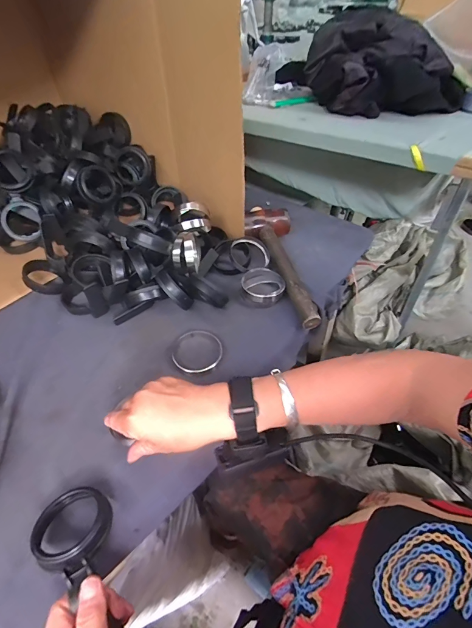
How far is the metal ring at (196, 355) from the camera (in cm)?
47.9
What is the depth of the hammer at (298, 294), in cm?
59.7
